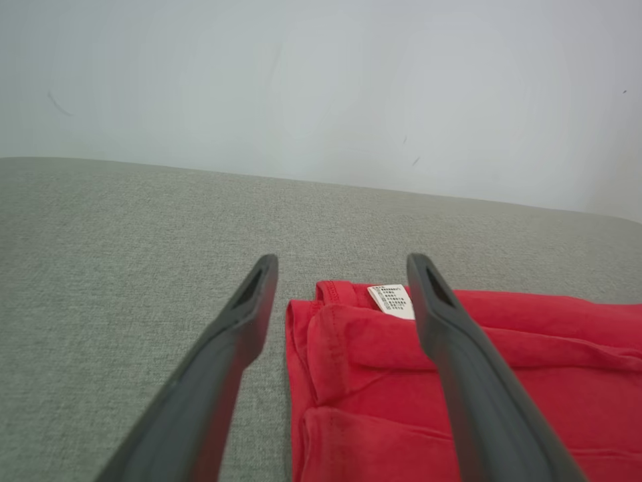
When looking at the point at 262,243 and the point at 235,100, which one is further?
the point at 235,100

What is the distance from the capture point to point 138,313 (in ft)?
0.591

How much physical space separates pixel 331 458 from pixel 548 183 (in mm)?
697

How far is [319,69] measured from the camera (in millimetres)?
464

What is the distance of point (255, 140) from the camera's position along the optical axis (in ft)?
1.657

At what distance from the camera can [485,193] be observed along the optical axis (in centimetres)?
61.3

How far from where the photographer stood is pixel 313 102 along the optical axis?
486mm

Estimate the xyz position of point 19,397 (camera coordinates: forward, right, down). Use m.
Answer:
(0.138, -0.129, 0.067)

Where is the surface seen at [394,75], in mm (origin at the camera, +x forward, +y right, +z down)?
(480, 110, -251)

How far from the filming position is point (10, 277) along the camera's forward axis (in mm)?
189

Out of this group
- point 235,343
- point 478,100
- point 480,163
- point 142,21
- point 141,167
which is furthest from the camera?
point 480,163

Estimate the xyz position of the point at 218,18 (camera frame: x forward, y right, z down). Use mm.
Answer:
(417, -136, -293)

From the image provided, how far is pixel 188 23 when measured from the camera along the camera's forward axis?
416mm

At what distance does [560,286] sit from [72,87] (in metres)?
0.623

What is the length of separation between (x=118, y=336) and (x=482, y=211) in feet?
1.262

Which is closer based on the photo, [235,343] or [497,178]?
[235,343]

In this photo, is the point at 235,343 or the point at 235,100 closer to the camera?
the point at 235,343

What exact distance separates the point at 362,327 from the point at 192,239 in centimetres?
14.8

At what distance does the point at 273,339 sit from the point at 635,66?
2.494ft

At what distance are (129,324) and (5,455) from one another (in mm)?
68

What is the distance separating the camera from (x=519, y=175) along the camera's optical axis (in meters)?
0.600

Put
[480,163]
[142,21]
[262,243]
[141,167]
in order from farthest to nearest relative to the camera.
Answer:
[480,163], [142,21], [141,167], [262,243]

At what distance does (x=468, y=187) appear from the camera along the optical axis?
1.970ft
